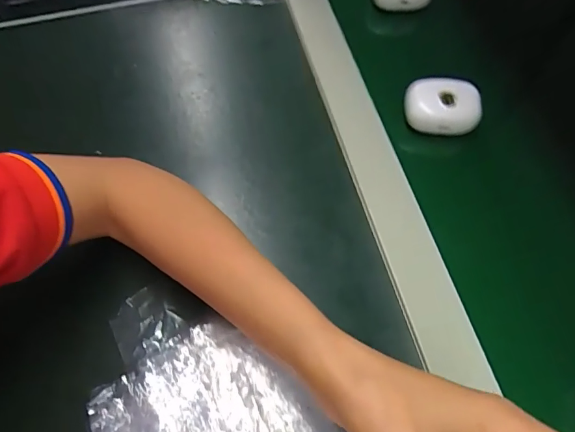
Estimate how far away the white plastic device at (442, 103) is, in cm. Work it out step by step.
Edge pixels: (403, 107), (482, 107)
Actual span ~ 6.9 cm
Apparent span = 482 - 403 = 79 px
Focal length ~ 420 px
Distance = focal length * actual span / apparent span = 420 * 6.9 / 79 = 36.7 cm
